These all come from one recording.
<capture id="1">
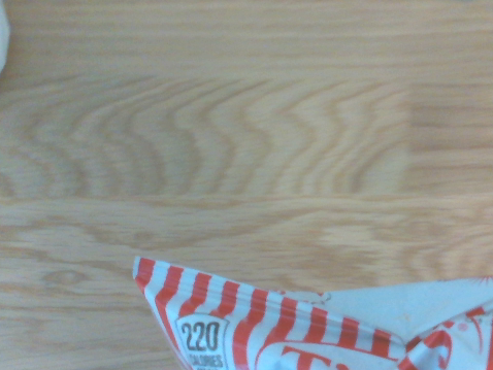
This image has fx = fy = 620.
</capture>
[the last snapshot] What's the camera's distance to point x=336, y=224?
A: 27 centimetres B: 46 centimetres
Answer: A
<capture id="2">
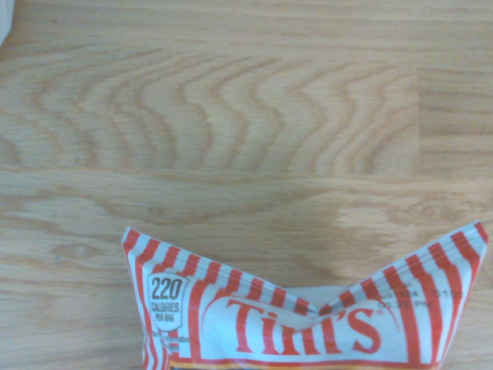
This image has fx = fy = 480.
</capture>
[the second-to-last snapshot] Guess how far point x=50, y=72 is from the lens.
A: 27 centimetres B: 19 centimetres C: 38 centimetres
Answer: A
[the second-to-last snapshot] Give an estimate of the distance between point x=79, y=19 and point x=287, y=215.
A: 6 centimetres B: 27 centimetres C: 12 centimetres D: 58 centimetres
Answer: C
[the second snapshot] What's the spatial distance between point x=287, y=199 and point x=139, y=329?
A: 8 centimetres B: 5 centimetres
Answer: A
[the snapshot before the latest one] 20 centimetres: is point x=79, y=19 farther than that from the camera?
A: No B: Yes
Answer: B
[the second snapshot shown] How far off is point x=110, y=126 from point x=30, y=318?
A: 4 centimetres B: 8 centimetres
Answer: B
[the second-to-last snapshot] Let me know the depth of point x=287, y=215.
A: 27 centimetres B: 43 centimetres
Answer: A
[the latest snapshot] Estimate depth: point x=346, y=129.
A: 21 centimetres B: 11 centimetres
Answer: A
